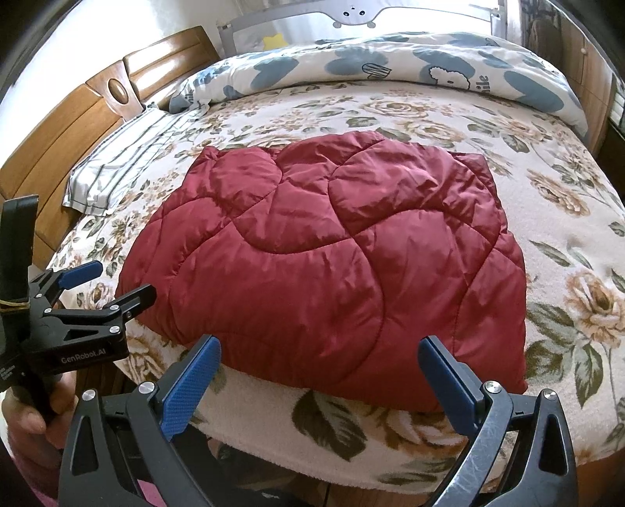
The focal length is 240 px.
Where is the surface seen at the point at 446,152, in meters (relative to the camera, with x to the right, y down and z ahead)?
(0.156, -0.139, 0.236)

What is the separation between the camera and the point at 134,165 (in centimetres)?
63.8

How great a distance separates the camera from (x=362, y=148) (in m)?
0.249

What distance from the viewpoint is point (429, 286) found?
0.166m

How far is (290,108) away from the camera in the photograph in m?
0.605

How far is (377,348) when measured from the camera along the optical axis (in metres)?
0.157

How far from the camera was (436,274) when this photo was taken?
0.168m

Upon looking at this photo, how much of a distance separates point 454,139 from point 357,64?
49.2 centimetres

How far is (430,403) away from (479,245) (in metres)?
0.141

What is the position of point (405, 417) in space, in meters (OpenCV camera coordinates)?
(0.082, 0.138, 0.179)

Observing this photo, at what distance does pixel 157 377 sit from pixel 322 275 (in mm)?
279

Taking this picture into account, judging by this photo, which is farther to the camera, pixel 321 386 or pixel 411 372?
pixel 321 386

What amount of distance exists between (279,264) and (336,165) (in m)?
0.131

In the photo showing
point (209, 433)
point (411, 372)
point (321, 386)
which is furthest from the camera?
point (209, 433)

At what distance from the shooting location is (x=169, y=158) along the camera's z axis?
617 millimetres

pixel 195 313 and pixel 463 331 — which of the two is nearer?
pixel 463 331

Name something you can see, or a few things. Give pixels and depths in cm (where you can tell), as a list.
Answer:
- red quilted jacket (324, 265): 18.2 cm
- bed (566, 273)
- floral blanket (566, 218)

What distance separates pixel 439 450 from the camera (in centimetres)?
15.2
